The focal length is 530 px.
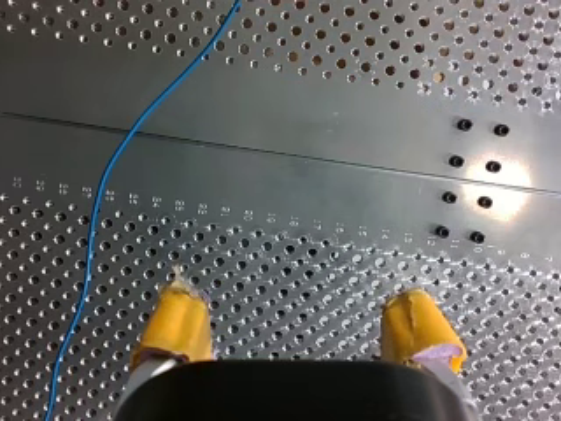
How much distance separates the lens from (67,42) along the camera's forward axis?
0.439 m

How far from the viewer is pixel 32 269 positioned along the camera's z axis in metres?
0.469

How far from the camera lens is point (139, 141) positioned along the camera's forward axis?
44.9 cm

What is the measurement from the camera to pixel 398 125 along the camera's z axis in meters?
0.437

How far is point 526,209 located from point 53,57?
1.354 feet

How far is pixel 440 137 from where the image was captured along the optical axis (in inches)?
17.22

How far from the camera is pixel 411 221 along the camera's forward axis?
1.474 ft

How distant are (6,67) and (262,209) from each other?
0.240m

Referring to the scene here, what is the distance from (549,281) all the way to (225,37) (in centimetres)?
34.3

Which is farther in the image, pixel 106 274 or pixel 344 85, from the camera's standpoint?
pixel 106 274

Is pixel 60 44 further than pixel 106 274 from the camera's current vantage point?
No

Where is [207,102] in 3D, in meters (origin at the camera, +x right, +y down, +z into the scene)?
(-0.060, -0.089, 0.441)

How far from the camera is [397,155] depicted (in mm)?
441

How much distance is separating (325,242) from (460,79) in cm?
17.4

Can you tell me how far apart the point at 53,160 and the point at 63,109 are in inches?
1.73

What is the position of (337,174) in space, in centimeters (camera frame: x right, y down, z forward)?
(4.8, -3.0, 44.5)

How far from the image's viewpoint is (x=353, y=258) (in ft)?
1.503

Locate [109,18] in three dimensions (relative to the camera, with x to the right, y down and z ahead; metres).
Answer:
(-0.138, -0.155, 0.435)

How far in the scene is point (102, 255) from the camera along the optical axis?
18.31 inches

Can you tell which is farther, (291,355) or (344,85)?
(291,355)

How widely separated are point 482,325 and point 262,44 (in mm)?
306
